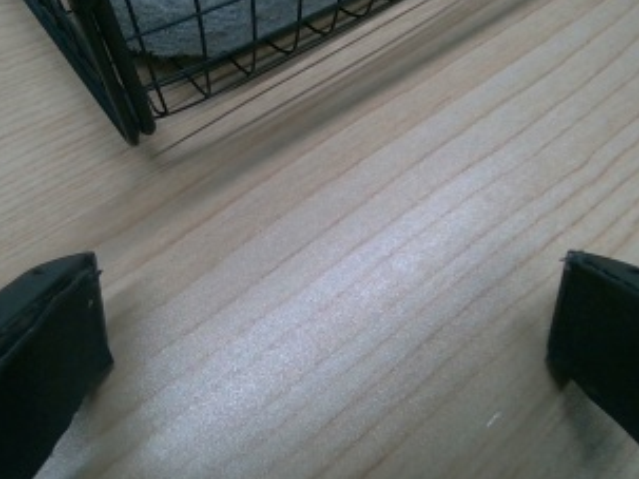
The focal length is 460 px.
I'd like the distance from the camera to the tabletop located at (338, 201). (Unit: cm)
11.6 centimeters or so.
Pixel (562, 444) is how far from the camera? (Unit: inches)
It's about 3.7 inches away.
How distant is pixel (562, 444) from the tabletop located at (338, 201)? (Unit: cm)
About 7.0 centimeters apart.
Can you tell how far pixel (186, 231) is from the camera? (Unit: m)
Around 0.110 meters.
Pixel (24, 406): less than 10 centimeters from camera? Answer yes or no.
yes
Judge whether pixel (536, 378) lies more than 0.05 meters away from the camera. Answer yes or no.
yes
